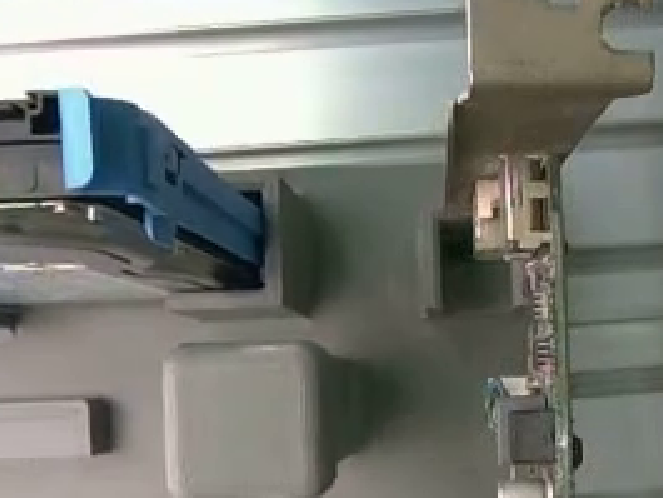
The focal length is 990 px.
Checking: how far is the surface at (414, 396) from my camera right now? Reply in plain English.
Answer:
Maybe 313 millimetres.
What's the camera's distance to the surface at (404, 401)? Reply in plain English.
Answer:
Around 313 millimetres.
Taking depth into account, what's the distance between the tray at (376, 354) and the surface at (609, 198)? Reply in plain English.
Answer:
Straight line: 91 millimetres.
How far from the surface at (58, 476) is the surface at (589, 351)? Reply in plain English.
Answer:
About 174 millimetres.
